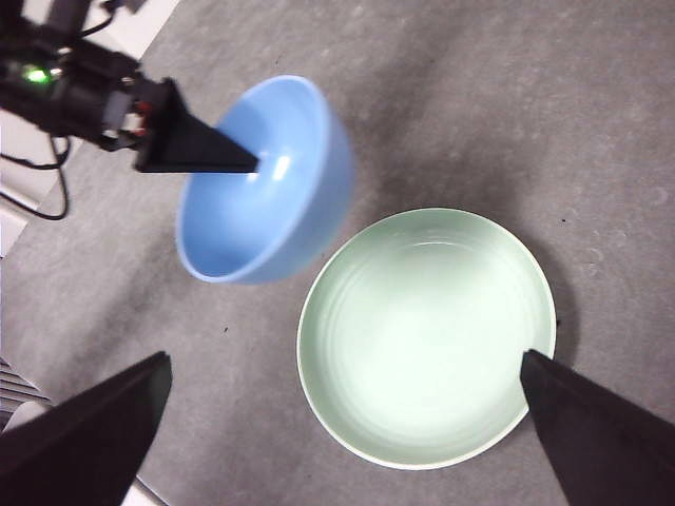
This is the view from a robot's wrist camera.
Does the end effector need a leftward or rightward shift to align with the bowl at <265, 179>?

Left

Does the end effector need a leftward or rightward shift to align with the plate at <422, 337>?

Right

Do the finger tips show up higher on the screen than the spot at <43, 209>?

No

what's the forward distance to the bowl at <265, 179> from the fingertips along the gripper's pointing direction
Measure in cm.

About 26.7 cm

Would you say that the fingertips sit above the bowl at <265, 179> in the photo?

No

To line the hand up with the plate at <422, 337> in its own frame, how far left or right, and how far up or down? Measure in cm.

5.9 cm right, 12.3 cm down

